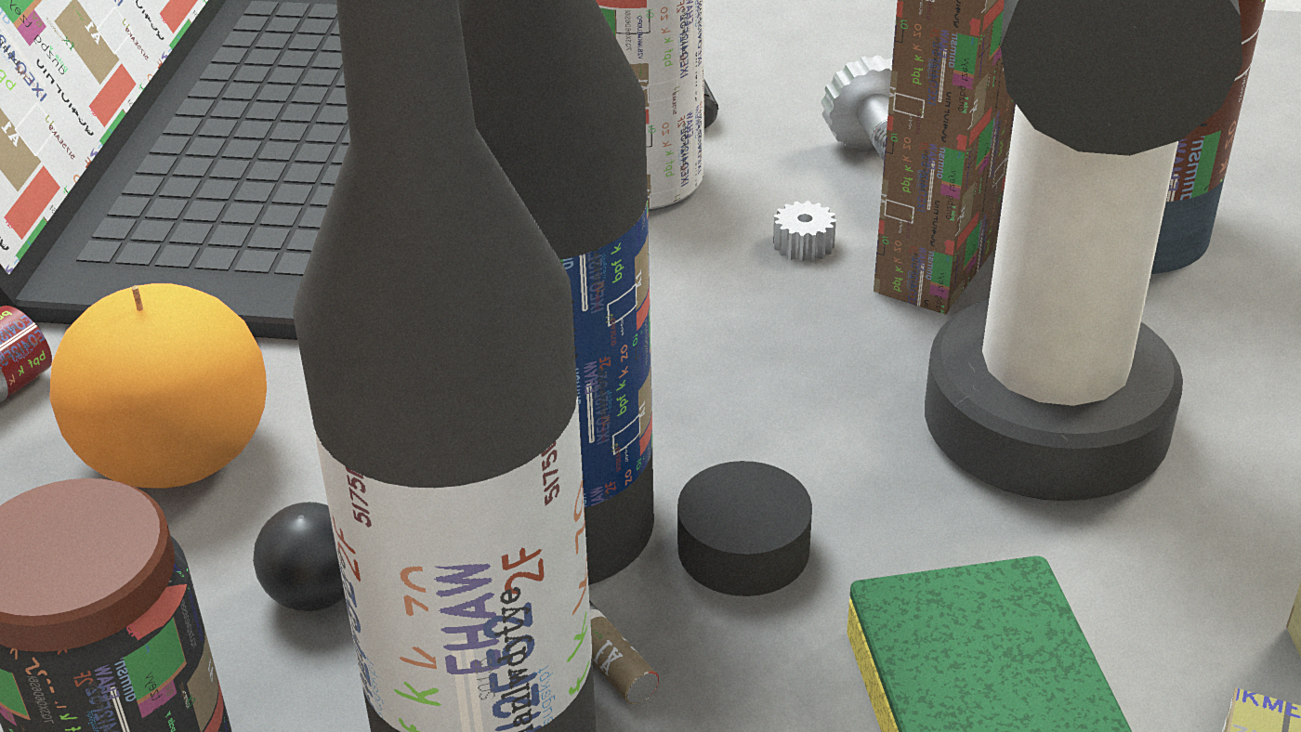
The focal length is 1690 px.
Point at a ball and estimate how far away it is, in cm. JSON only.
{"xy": [299, 558], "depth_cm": 60.0}
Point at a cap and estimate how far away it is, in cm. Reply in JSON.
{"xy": [743, 528], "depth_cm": 62.4}
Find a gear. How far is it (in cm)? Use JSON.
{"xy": [804, 231], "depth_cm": 78.7}
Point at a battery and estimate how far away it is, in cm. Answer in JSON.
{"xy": [620, 660], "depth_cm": 58.6}
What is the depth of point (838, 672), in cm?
59.9
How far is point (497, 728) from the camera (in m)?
0.522
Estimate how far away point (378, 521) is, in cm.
47.0
